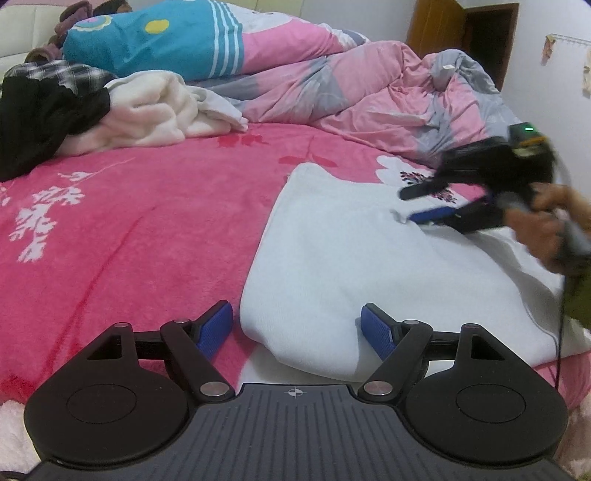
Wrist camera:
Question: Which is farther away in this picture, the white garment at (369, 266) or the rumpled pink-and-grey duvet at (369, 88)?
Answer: The rumpled pink-and-grey duvet, I'd say.

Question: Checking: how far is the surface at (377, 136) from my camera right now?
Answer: The depth is 0.634 meters.

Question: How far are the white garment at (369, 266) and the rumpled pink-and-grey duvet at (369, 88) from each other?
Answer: Just about 0.674 meters.

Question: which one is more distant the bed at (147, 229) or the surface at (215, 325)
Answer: The more distant is the bed at (147, 229).

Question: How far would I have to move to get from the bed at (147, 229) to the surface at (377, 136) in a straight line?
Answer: Looks like 0.598 meters.

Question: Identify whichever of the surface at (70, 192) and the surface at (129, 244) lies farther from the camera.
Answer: I'd go with the surface at (70, 192).

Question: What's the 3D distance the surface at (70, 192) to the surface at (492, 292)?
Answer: About 0.413 meters.

